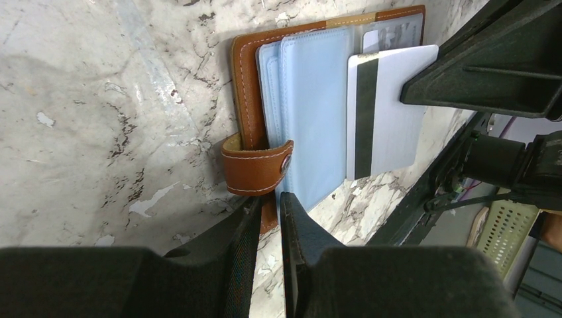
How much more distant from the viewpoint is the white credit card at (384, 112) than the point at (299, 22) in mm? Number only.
43
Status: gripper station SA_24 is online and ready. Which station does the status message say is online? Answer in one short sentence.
The station online is SA_24.
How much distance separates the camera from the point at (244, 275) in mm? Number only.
93
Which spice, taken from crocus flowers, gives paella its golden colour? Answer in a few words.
Saffron
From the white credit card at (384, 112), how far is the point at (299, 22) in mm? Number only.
80
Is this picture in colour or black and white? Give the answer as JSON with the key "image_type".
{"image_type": "colour"}
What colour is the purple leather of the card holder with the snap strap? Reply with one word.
Brown
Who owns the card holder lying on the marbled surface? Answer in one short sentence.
The photo can't show who owns it.
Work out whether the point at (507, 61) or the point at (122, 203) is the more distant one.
point at (507, 61)
